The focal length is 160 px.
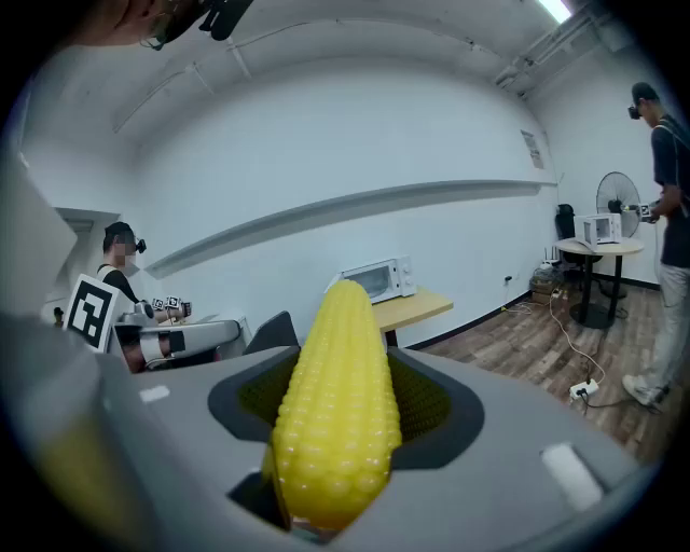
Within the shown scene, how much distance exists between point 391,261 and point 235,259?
1.286 m

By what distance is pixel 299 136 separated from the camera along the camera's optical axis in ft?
3.358

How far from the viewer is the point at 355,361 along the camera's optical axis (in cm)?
9.6

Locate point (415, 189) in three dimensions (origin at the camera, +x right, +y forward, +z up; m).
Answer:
(0.601, 1.244, 0.719)

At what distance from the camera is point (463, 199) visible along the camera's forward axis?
4.190 ft

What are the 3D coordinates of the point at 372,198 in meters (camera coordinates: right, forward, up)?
(0.220, 1.252, 0.605)

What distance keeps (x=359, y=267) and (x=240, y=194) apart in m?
1.065

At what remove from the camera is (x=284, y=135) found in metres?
1.016

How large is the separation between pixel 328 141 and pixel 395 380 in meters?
1.439

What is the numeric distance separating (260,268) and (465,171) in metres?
1.972

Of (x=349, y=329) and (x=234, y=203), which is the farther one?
(x=234, y=203)

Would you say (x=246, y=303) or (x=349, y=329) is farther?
(x=246, y=303)

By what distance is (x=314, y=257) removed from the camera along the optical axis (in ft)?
4.252

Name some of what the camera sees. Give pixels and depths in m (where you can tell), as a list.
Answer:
- microwave (378,281): 1.193 m
- corn (340,410)

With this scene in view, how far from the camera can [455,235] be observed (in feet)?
4.330

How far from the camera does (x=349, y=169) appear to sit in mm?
1072

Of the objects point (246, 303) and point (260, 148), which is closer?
point (260, 148)

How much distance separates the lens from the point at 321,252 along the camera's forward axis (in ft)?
4.246
